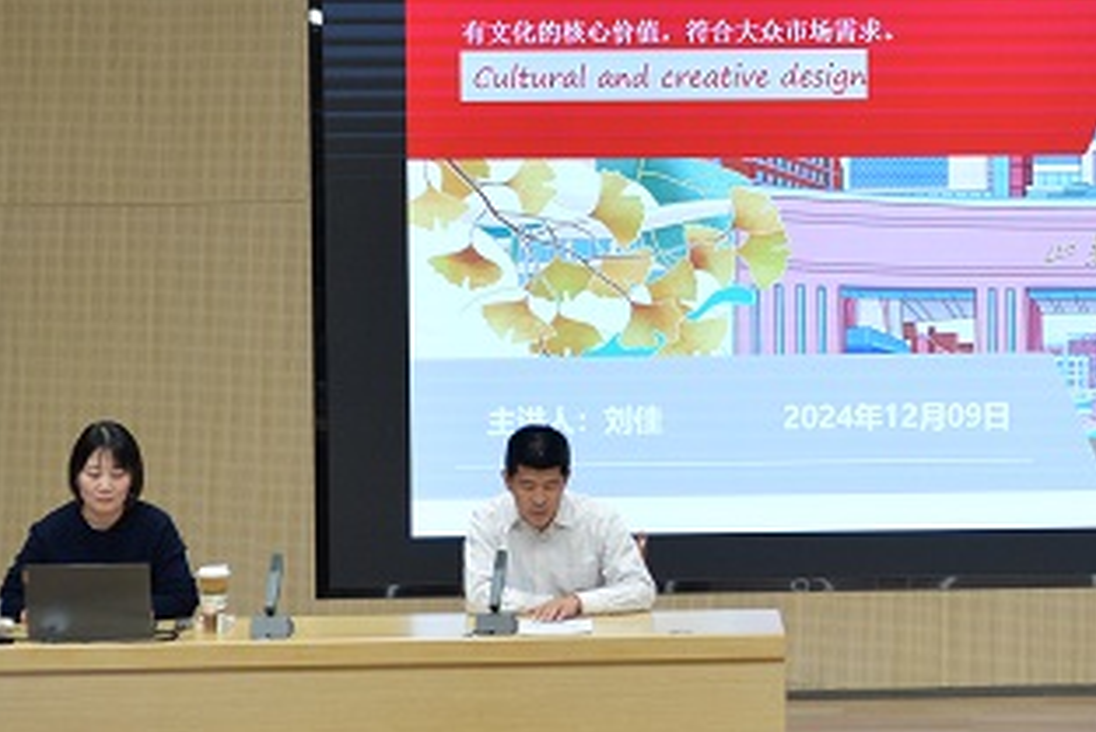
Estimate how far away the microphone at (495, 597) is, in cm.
1276.5
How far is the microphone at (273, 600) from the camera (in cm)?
1271.3
